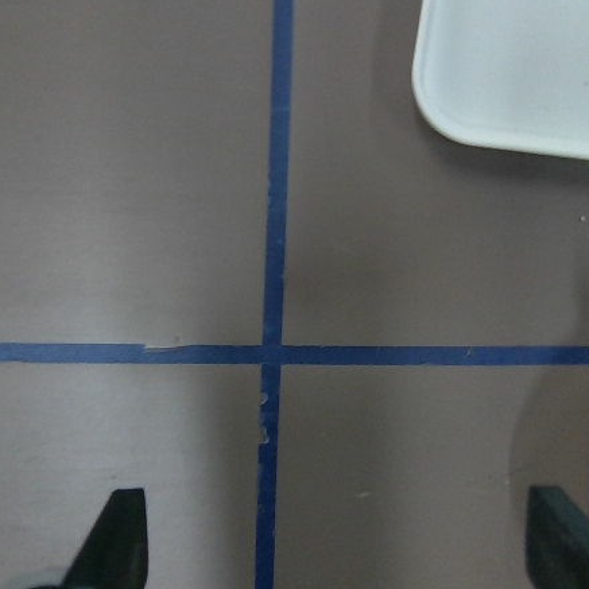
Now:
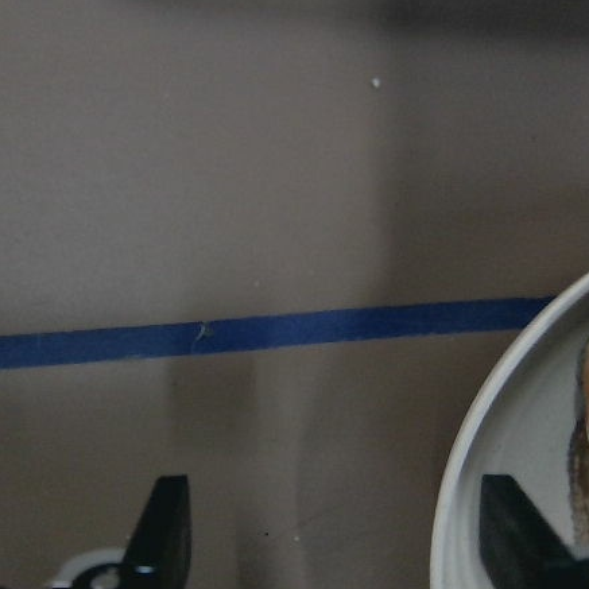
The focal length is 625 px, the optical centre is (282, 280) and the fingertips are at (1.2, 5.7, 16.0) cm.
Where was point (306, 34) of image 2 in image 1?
[547, 190]
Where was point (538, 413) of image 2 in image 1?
out of view
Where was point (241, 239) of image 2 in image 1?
[495, 302]
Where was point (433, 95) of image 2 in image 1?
out of view
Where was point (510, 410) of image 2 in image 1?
out of view
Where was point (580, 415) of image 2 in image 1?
out of view
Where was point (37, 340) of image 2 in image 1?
[376, 350]
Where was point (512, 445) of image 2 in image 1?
out of view
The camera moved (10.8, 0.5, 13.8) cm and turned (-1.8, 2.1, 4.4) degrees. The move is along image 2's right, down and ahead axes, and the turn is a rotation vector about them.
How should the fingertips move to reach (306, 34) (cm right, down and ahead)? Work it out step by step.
Match in image 1: (547, 190)
Lens distortion: small
With the camera's turn undone = (547, 190) rotated by (1.8, -2.1, -4.4) degrees = (513, 152)
Parallax in x = 513 - 306 = 207 px
Pixels from centre = 513 - 282 = 231 px
Depth = (focal length · move right - pixels from centre · move ahead) / parallax = (625 · 10.8 - 231 · 13.8) / 207 = (6750 - 3187.8) / 207 = 3562.2 / 207 = 17.2 cm
Right of the camera = (x - centre x) · depth / focal length = (306 - 282) · 17.2 / 625 = 0.7 cm
Down from the camera = (y - centre y) · depth / focal length = (34 - 280) · 17.2 / 625 = -6.8 cm
Offset = (right, down, depth) - fingertips = (0.7, -6.8, 17.2) - (1.2, 5.7, 16.0) = (-0.5, -12.5, 1.2) cm
Would the fingertips close on that exact spot? no
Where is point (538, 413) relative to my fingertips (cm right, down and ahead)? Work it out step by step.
Match in image 1: out of view, so can't triangulate
Depth by eye ≈ 18.7 cm
Right of the camera = (x - centre x) · depth / focal length = (538 - 282) · 18.7 / 625 = 7.7 cm
Down from the camera = (y - centre y) · depth / focal length = (413 - 280) · 18.7 / 625 = 4.0 cm
Offset = (right, down, depth) - fingertips = (7.7, 4.0, 18.7) - (1.2, 5.7, 16.0) = (6.5, -1.7, 2.7) cm
Would the fingertips close on that exact spot? no
